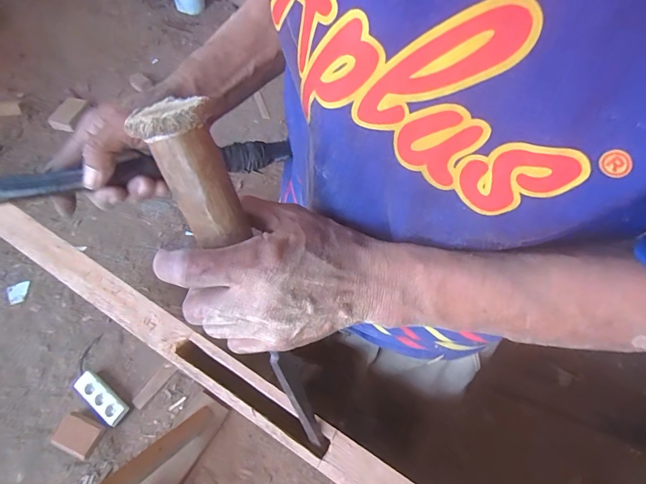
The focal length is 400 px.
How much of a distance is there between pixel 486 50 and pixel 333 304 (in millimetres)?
164

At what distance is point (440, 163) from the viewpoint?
8.11 inches

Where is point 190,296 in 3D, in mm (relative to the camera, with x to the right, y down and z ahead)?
(-83, 34, 252)

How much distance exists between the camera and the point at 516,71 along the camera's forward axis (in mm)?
151

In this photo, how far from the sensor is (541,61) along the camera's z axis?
0.473 feet

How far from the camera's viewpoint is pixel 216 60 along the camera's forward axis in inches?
14.93

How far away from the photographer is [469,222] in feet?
0.803

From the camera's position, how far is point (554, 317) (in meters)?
0.252

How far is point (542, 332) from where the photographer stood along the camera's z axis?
0.261 m

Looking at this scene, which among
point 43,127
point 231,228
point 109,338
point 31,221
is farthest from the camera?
point 43,127

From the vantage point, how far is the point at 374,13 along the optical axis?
0.569 ft

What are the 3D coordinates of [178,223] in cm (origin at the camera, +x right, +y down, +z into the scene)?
(-57.1, -7.4, 159.0)

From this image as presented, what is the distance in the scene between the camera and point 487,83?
0.527ft

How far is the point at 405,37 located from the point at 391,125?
0.047m

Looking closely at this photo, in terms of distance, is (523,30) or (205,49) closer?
(523,30)

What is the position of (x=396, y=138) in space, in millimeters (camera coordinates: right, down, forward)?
(39, -55, 214)

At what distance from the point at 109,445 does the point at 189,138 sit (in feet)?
4.084

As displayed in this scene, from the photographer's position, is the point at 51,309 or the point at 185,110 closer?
the point at 185,110

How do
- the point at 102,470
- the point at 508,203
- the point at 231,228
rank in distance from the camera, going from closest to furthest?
1. the point at 508,203
2. the point at 231,228
3. the point at 102,470

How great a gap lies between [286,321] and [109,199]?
21.5 centimetres

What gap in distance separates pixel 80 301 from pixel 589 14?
1615 mm

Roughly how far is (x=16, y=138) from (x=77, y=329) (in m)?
1.180
